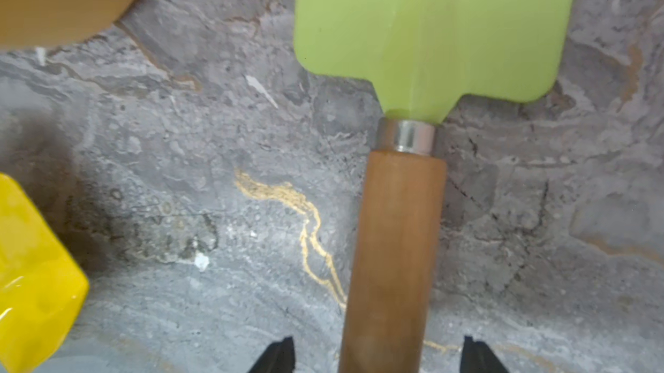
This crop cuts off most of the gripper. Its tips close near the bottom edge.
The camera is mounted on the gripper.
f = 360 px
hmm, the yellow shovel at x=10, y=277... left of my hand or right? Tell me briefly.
Confirmed: left.

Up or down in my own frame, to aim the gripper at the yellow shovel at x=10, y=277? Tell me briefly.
It's down.

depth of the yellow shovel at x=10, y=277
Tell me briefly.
I'd estimate 6.0in.

